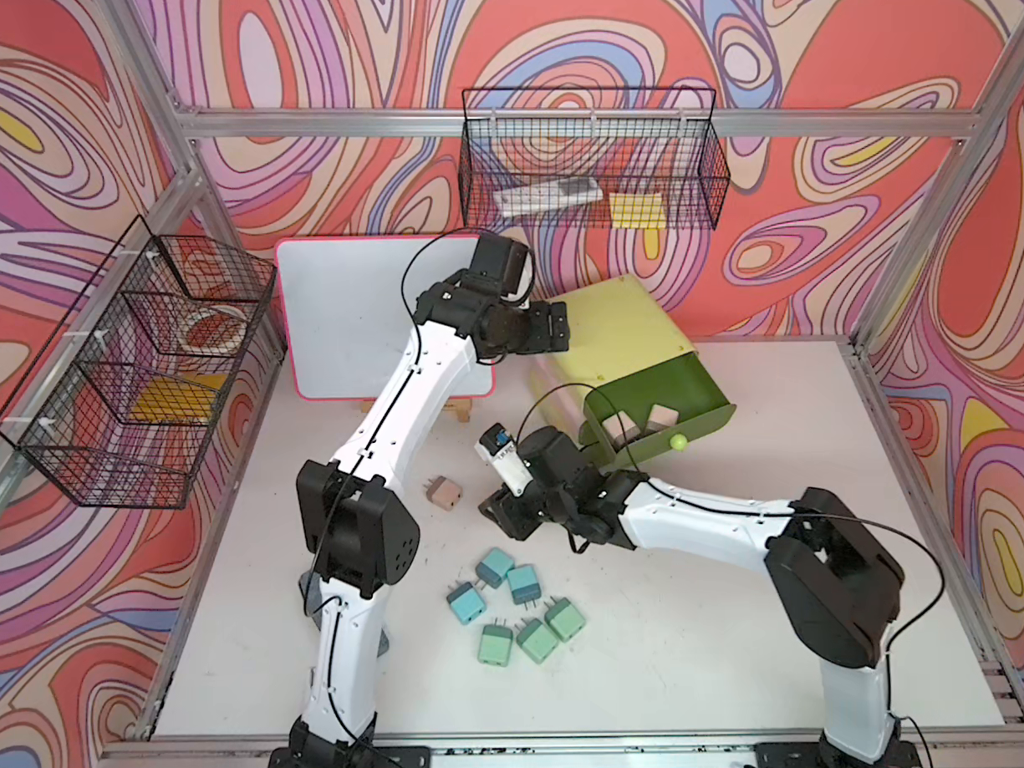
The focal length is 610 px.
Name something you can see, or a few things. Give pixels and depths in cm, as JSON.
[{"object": "teal plug", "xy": [464, 598], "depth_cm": 87.4}, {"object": "grey box in back basket", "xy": [566, 190], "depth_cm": 90.1}, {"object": "yellow item in left basket", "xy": [160, 399], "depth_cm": 72.8}, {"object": "yellow block in back basket", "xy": [629, 206], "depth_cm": 92.3}]
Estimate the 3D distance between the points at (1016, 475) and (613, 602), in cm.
59.0
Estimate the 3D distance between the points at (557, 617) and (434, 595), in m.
0.188
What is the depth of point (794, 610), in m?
0.516
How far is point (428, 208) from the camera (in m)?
1.040
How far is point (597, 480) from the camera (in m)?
0.724
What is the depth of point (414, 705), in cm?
85.3
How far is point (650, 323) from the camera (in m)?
0.945
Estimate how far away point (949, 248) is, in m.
1.013
